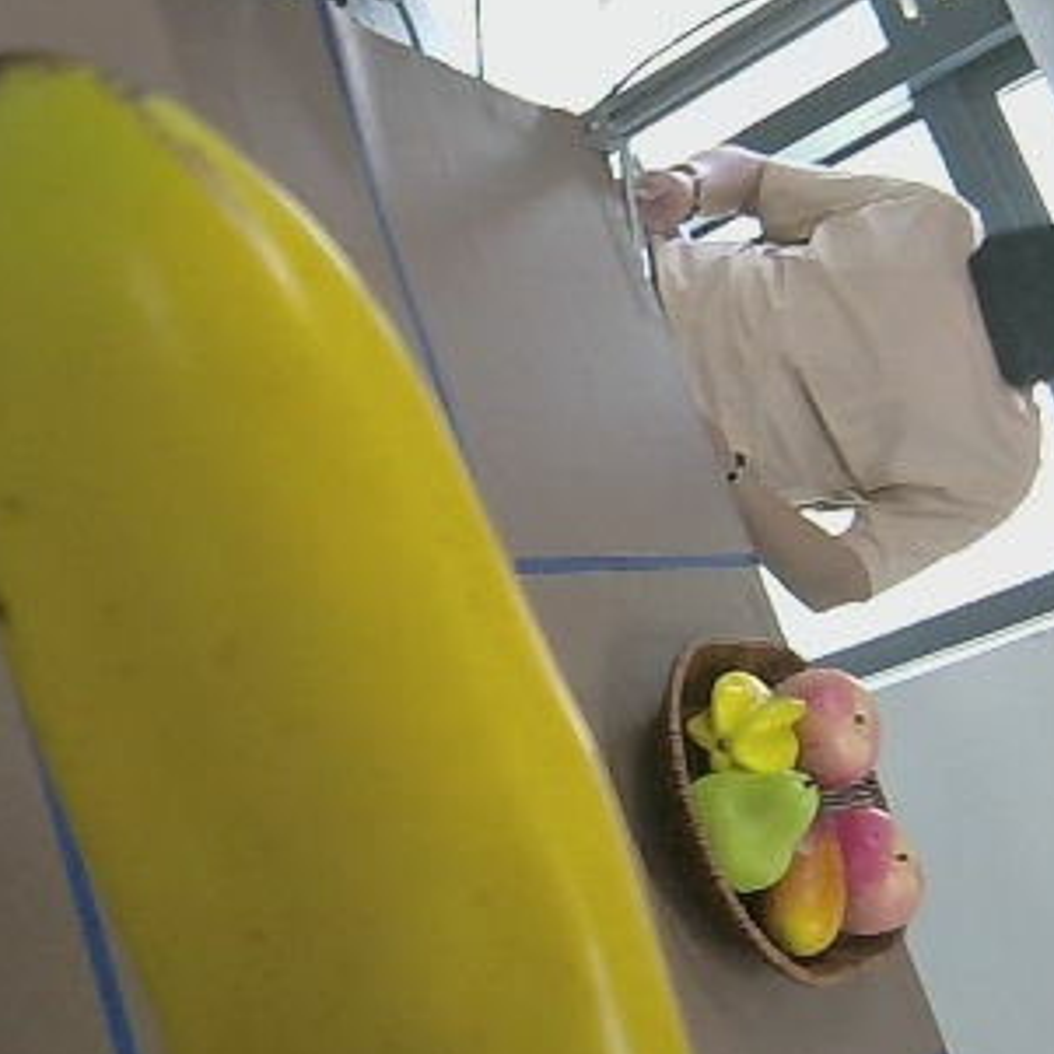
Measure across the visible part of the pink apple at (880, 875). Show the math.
Real span ≈ 8.0 cm
Endpoints: (872, 807), (887, 928)
Span in pixels = √((887 - 872)² + (928 - 807)²) = 122 px
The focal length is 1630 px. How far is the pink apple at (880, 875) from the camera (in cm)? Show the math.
Distance = focal length × real span / span in pixels = 1630 × 8.0 / 122 = 106.9 cm
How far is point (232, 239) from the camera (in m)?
0.136
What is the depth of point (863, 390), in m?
2.077
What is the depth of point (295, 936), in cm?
12.4
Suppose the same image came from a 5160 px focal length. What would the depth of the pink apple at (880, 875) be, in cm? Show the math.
Distance = focal length × real span / span in pixels = 5160 × 8.0 / 122 = 338.4 cm
